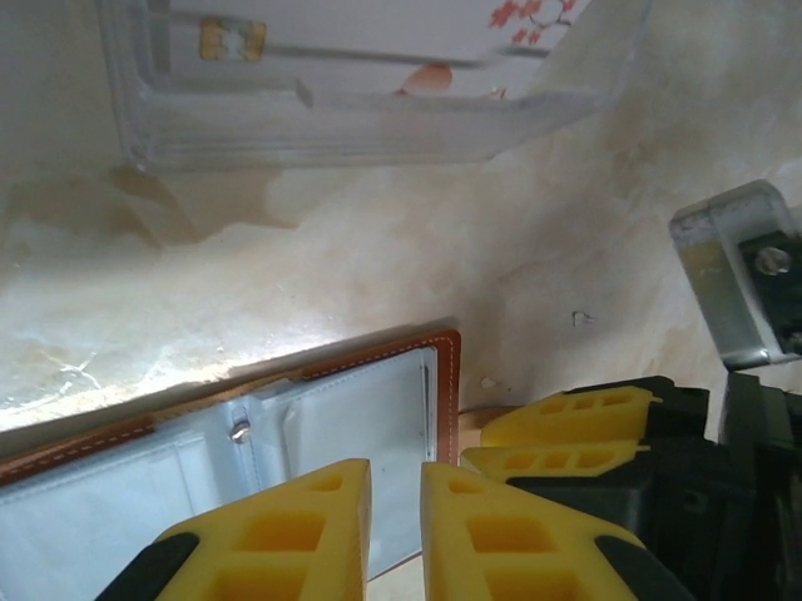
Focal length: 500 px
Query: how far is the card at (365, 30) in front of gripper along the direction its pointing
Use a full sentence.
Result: Along the tool axis, the card at (365, 30) sits beyond the tool tip by 3.9 centimeters.
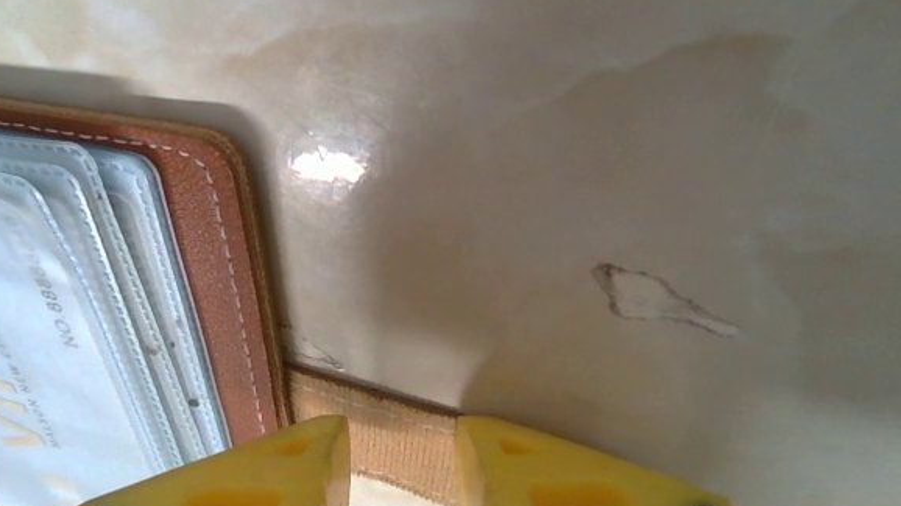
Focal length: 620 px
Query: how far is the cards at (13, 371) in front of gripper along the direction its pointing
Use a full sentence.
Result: Along the tool axis, the cards at (13, 371) sits beyond the tool tip by 1.4 centimeters.
